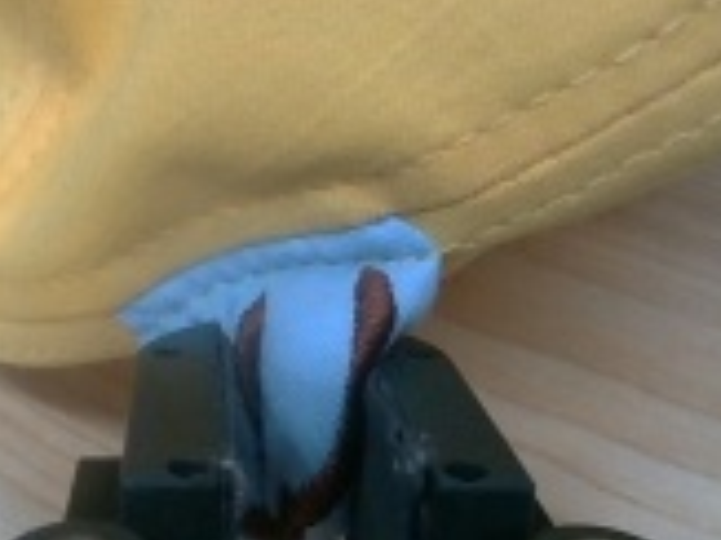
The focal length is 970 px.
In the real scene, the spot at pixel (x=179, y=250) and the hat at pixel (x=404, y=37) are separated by 3 cm, point to point.
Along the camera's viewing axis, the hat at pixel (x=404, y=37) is 10 cm out.
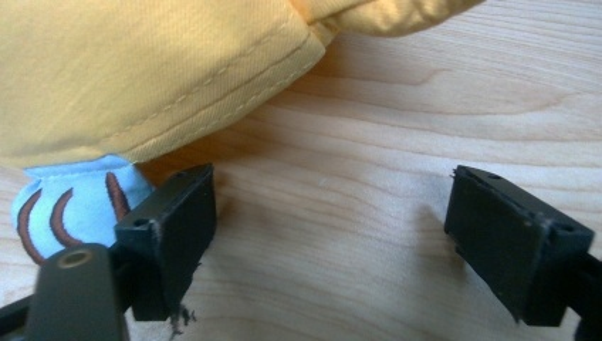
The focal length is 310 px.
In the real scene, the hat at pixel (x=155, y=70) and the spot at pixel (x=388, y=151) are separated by 8 cm, point to point.
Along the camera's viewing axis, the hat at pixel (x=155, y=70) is 7 cm out.
